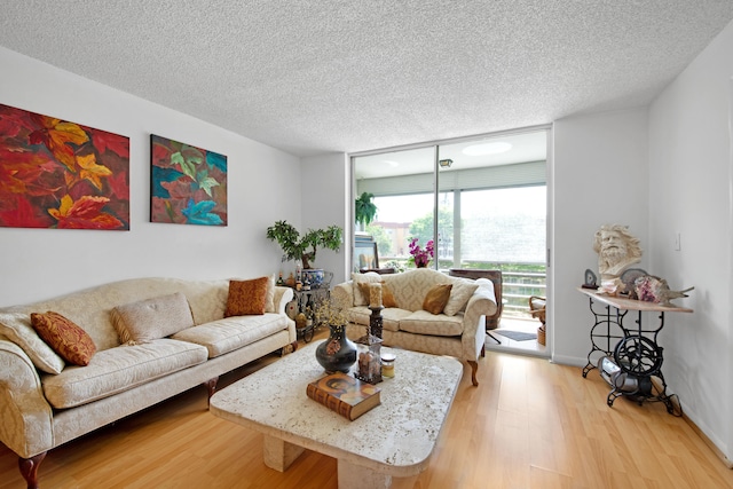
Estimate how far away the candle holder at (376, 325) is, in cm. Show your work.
Endpoints: (377, 306), (378, 338)
True size ≈ 21.5 cm
Size in pixels = √((378 − 377)² + (338 − 306)²) = 32 px
Focal length ≈ 310 px
Depth = focal length × true size / size in pixels = 310 × 21.5 / 32 = 208.3 cm
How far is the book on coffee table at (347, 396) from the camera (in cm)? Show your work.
Endpoints: (314, 380), (372, 409)
True size ≈ 32.0 cm
Size in pixels = √((372 − 314)² + (409 − 380)²) = 65 px
Depth = focal length × true size / size in pixels = 310 × 32.0 / 65 = 152.6 cm
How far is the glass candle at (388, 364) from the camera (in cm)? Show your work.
Endpoints: (388, 353), (388, 378)
True size ≈ 15.3 cm
Size in pixels = 378 − 353 = 25 px
Depth = focal length × true size / size in pixels = 310 × 15.3 / 25 = 189.7 cm
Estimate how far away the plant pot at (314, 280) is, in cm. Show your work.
Endpoints: (300, 278), (324, 278)
True size ≈ 30.5 cm
Size in pixels = 324 − 300 = 24 px
Depth = focal length × true size / size in pixels = 310 × 30.5 / 24 = 394.0 cm
